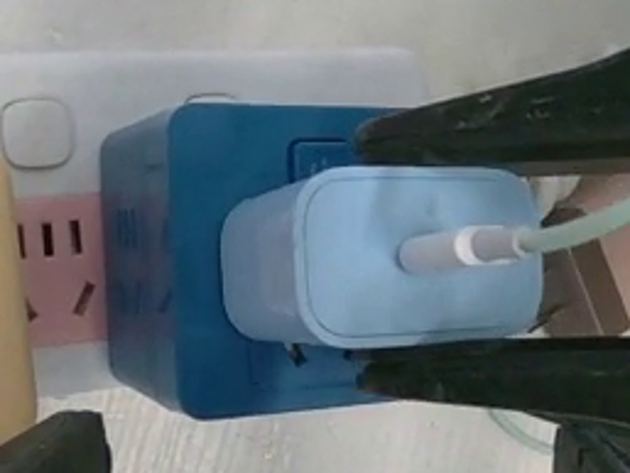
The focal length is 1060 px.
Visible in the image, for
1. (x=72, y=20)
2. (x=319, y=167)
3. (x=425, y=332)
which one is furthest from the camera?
(x=72, y=20)

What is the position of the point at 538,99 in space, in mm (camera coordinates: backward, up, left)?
(-157, 20, -33)

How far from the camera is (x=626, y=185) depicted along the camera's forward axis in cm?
29.9

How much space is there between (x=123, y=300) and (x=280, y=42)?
0.326 ft

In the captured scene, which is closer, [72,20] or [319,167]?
[319,167]

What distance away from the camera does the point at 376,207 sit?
16.0cm

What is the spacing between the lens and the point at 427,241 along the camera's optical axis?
0.156m

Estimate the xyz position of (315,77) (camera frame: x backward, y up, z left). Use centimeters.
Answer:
(-30.2, 4.4, 0.0)

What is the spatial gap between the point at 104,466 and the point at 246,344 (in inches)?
1.94

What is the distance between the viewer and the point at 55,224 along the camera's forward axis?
271 mm

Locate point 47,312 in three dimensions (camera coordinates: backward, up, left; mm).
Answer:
(-270, -19, 67)

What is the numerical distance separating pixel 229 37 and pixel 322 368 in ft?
0.410

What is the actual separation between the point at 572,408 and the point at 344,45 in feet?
0.574

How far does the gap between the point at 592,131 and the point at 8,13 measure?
0.556ft

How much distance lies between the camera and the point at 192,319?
7.58 inches

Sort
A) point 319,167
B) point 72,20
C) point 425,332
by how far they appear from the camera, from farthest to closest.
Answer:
1. point 72,20
2. point 319,167
3. point 425,332

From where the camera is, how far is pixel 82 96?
277mm

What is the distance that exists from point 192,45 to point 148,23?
1.3 centimetres

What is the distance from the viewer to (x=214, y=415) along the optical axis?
0.641ft

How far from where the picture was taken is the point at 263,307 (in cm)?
17.0

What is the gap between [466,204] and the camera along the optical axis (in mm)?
166

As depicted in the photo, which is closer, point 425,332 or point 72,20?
point 425,332
